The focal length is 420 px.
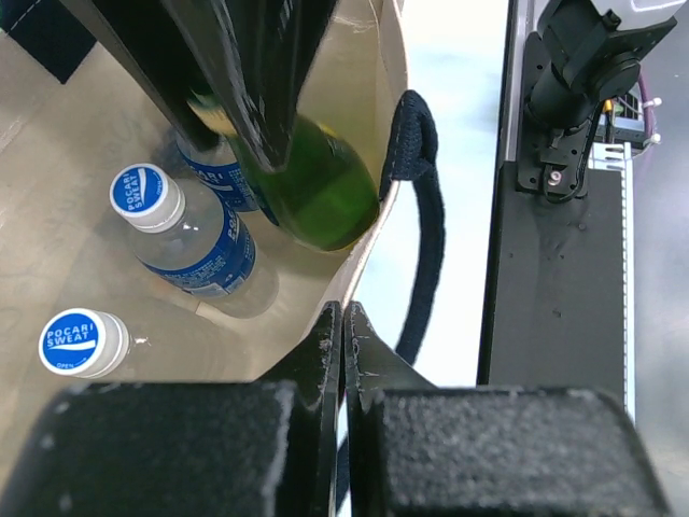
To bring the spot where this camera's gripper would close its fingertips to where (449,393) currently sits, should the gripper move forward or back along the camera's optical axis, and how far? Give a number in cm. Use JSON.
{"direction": "back", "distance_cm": 11.5}

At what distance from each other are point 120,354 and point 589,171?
445 millimetres

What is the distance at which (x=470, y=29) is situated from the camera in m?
0.490

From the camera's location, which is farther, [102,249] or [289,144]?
[102,249]

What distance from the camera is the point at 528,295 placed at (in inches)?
15.48

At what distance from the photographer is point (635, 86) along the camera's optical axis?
456 millimetres

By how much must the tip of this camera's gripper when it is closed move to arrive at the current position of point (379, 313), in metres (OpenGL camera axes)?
(0.031, -0.031, -0.245)

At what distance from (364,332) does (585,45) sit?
333 millimetres

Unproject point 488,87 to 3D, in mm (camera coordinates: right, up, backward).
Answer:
(156, 194, -467)

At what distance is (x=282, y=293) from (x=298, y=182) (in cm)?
20.5

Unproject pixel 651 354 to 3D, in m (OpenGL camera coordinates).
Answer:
(0.273, -0.084, -0.375)

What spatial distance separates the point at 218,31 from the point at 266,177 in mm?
80

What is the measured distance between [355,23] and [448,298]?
262 mm

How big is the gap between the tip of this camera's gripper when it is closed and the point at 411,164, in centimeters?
5.8

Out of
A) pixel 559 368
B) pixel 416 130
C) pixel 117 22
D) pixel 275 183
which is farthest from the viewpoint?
pixel 559 368

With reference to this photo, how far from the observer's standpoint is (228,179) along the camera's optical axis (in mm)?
271

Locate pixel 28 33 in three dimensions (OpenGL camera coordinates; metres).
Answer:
(-0.136, 0.097, -0.177)

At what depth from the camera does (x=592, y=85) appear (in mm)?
343

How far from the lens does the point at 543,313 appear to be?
1.272 ft

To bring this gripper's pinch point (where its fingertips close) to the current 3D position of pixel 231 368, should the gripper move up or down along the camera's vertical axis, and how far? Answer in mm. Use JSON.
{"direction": "down", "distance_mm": 76}

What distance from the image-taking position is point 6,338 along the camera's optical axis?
20.9 centimetres

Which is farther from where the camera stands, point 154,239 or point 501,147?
point 501,147

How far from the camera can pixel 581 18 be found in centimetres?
31.9

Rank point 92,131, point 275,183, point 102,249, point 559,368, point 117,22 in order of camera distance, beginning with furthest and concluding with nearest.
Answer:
point 559,368 → point 102,249 → point 92,131 → point 275,183 → point 117,22

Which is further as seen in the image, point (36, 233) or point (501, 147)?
point (501, 147)

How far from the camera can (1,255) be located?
0.197 m

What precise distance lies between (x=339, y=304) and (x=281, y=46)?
0.289 feet
